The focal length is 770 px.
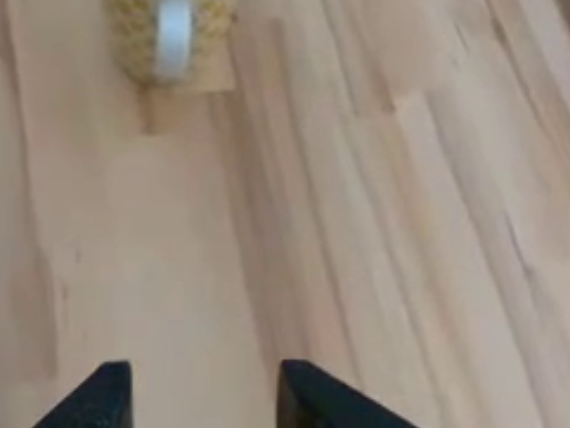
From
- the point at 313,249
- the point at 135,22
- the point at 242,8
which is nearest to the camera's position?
the point at 135,22

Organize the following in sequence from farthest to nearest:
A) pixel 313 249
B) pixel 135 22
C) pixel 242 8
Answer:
pixel 242 8 > pixel 313 249 > pixel 135 22

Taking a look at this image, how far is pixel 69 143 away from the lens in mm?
452

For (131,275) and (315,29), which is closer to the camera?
(131,275)

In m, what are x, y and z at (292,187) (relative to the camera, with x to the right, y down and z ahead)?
(0.002, -0.015, 0.473)

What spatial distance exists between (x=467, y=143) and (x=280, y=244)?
14.4 centimetres

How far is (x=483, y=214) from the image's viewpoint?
496mm

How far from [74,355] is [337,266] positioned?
16.0 cm

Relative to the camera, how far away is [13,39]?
474 millimetres

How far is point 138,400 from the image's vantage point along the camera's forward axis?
397 mm

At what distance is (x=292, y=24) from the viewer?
1.726 feet

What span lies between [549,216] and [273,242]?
174mm

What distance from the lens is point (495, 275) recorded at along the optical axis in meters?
0.479

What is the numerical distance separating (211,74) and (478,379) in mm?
242

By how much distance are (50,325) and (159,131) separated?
13.9 centimetres

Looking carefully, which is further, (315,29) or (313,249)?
(315,29)

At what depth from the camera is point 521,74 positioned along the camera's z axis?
54.8 centimetres

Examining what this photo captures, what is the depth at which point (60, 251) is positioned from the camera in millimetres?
422

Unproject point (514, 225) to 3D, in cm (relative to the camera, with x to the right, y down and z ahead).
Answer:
(13.4, 0.8, 49.7)

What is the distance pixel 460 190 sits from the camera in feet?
1.636

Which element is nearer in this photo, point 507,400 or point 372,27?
point 507,400

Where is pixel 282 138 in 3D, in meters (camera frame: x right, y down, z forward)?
(-0.004, -0.046, 0.487)

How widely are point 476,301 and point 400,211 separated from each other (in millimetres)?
68
